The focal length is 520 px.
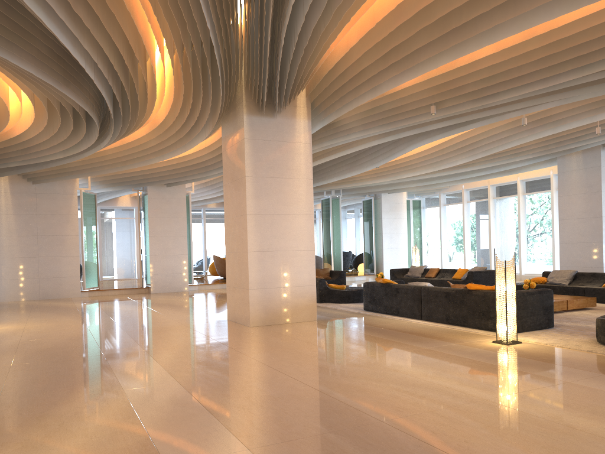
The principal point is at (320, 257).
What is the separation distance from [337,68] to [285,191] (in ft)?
7.33

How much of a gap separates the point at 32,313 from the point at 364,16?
32.9ft

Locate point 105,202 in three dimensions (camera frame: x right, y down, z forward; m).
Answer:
(-9.55, -2.43, 23.25)

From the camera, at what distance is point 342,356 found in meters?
6.09

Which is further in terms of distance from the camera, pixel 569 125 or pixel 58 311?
pixel 58 311

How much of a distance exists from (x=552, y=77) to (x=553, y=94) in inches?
35.2

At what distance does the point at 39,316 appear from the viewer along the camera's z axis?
11.3 m

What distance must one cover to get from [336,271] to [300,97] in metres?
8.36

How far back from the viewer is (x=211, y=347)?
22.7ft

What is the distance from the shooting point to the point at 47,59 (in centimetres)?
659

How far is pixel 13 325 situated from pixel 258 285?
492cm

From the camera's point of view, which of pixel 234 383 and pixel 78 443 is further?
pixel 234 383

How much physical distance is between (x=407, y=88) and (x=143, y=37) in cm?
436

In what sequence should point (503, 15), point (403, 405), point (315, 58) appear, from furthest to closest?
point (315, 58) → point (503, 15) → point (403, 405)

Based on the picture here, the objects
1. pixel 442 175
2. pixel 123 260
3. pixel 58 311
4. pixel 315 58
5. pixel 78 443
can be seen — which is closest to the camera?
pixel 78 443

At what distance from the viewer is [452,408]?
13.1ft

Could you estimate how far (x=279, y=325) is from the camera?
28.9ft

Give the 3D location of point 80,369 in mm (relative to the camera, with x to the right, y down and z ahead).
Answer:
(-2661, 1237, 5795)

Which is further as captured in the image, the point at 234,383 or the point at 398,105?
the point at 398,105

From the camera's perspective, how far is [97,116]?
29.3 ft

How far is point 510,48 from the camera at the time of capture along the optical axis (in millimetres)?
7281

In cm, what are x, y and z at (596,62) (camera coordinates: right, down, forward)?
(366, -258, 696)

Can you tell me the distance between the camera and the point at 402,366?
215 inches
